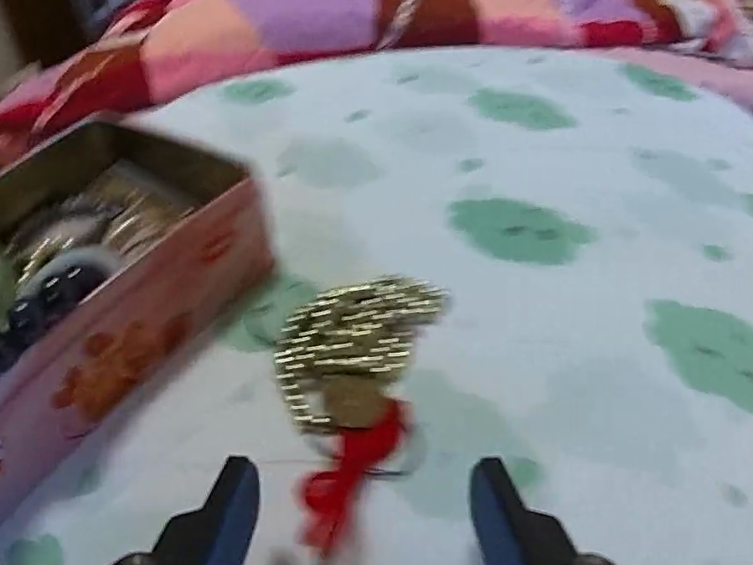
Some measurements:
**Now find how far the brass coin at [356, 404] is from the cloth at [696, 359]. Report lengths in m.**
0.128 meters.

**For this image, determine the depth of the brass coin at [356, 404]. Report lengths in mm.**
168 millimeters.

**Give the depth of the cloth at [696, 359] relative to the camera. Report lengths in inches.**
6.3 inches.

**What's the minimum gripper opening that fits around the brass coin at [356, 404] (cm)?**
2.1 centimeters.

